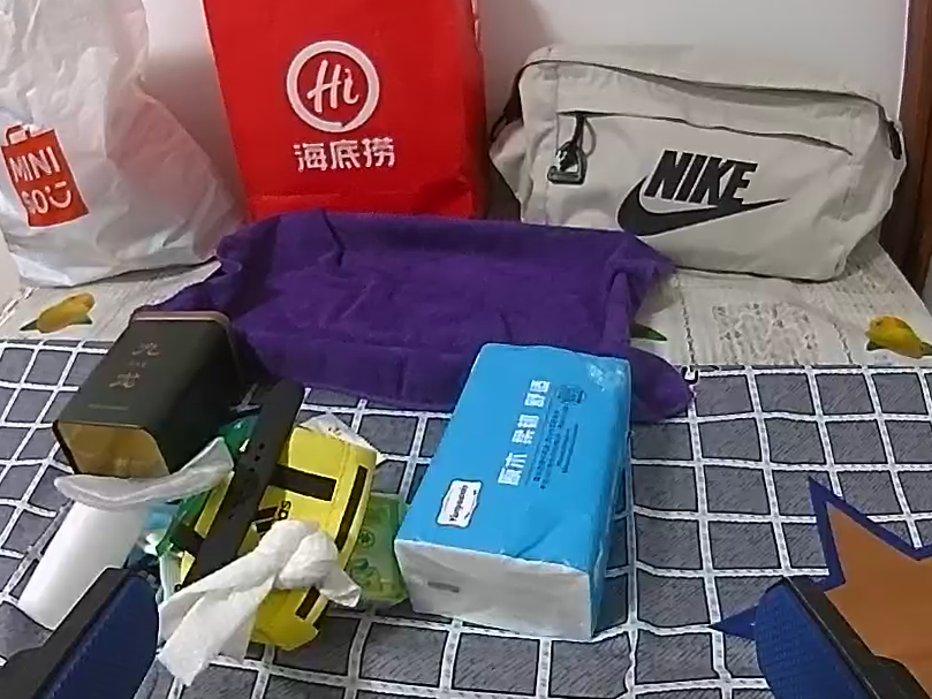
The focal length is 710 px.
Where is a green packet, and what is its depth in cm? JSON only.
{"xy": [373, 559], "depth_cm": 32.7}
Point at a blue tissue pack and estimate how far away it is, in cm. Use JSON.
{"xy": [508, 523], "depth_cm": 30.2}
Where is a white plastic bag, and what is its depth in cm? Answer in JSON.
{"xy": [98, 184], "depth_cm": 56.3}
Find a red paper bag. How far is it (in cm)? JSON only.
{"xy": [348, 54], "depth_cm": 56.0}
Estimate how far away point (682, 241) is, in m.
0.57
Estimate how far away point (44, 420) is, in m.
0.47
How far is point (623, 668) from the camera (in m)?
0.29
